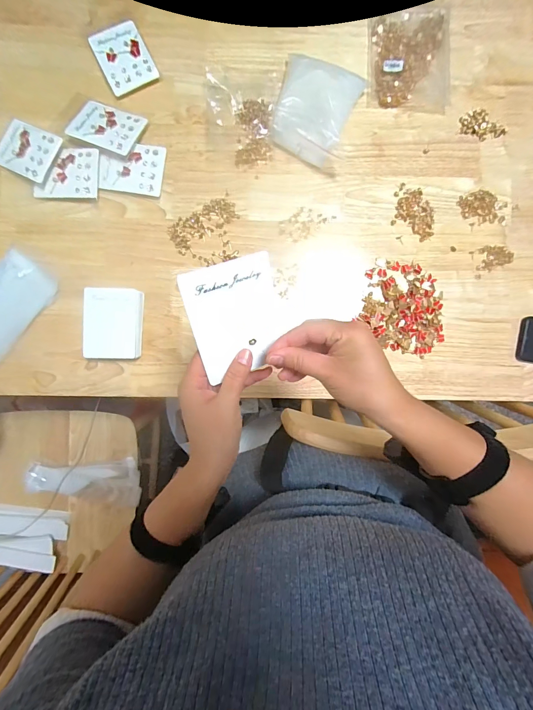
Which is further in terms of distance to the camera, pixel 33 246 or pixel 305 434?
pixel 33 246

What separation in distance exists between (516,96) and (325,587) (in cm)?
78.5

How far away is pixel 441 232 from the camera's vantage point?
1.827 ft

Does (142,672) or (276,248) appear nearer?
(142,672)

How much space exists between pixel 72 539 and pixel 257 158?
3.144 feet

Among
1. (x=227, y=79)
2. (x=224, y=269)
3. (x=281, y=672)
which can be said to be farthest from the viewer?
(x=227, y=79)

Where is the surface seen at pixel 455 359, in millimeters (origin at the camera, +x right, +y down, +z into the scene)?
(319, 7, 559)

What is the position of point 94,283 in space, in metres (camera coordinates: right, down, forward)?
(-0.277, -0.115, 0.533)

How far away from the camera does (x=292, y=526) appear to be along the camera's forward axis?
0.873 feet

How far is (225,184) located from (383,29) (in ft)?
1.22

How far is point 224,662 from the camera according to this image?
18.2cm

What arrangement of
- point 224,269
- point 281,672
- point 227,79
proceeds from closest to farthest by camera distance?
point 281,672 < point 224,269 < point 227,79

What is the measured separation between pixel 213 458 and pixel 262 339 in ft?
0.38

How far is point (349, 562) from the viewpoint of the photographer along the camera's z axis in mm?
227

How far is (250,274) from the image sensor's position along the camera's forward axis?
0.28 m

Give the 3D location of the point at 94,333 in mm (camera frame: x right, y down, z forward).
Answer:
(-271, -33, 521)

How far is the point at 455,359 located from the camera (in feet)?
1.83

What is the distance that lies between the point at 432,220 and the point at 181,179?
1.401 ft

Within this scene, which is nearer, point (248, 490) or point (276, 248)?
point (248, 490)

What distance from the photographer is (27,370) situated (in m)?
0.55

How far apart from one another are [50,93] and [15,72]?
0.08 m

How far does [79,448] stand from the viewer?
85.3 cm

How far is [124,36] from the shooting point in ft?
1.82
